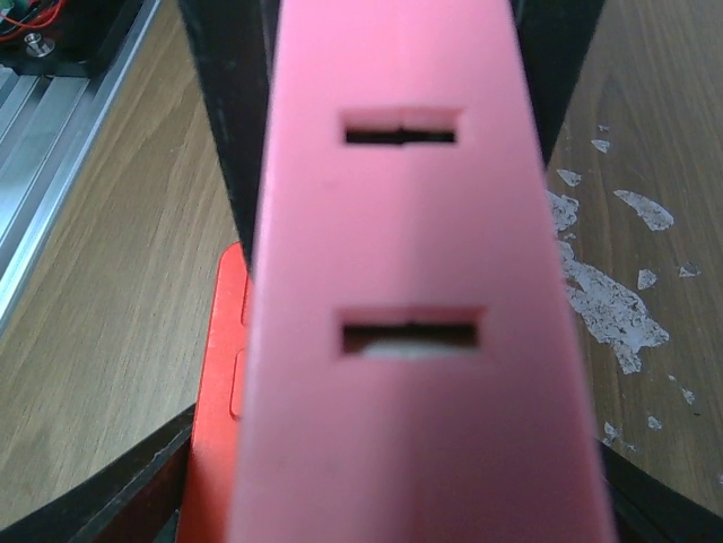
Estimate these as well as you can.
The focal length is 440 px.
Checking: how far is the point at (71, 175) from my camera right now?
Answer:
217 millimeters
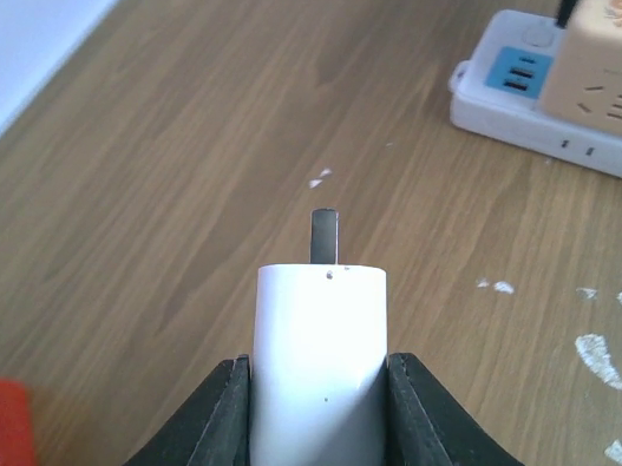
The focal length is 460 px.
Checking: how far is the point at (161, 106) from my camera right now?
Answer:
344 millimeters
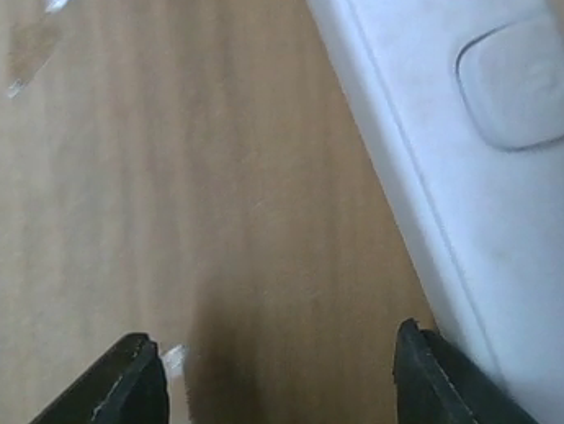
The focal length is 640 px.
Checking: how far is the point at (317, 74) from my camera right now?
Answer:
109 millimeters
